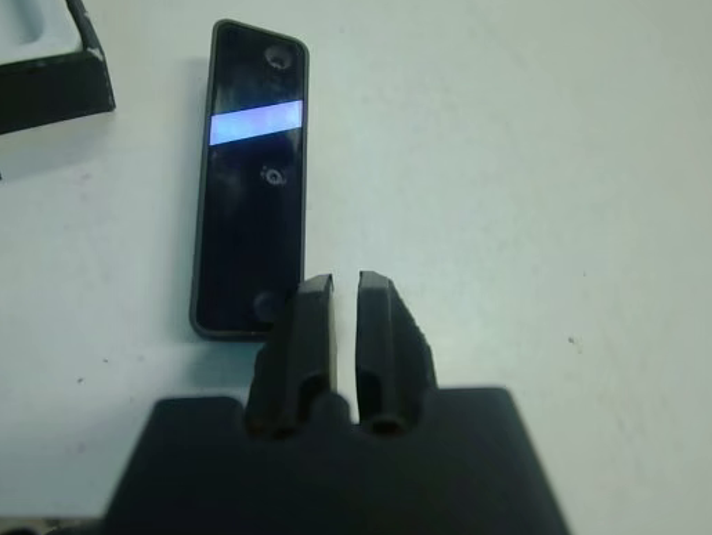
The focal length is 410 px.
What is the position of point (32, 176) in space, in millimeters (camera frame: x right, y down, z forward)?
(-83, -23, 104)

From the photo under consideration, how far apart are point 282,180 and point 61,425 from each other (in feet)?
0.266

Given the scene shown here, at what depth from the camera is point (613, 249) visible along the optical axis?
0.182m

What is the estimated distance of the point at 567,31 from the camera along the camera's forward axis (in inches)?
8.33

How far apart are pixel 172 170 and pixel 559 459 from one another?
0.159m

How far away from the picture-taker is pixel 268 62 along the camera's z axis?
120 mm

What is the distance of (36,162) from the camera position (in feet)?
0.345

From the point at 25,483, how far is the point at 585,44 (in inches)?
10.92

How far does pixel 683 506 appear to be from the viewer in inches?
6.31

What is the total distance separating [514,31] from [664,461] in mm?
195

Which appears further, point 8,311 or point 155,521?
point 8,311

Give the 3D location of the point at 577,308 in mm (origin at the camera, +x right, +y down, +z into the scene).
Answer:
(88, 17, 165)

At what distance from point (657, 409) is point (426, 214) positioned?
0.127 meters

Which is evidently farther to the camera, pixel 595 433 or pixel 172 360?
pixel 595 433

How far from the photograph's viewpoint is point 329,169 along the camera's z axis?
13.9 cm

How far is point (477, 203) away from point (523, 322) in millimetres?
48

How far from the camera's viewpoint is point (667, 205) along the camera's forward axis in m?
0.206

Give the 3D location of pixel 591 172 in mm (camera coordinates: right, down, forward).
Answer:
(105, -42, 190)

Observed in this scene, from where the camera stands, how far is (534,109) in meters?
0.186

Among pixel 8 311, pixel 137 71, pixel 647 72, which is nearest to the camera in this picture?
pixel 8 311

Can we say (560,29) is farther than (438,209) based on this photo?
Yes

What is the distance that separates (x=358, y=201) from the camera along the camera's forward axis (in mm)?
140

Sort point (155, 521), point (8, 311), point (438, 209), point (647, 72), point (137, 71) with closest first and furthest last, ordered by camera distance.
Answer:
point (155, 521) < point (8, 311) < point (137, 71) < point (438, 209) < point (647, 72)
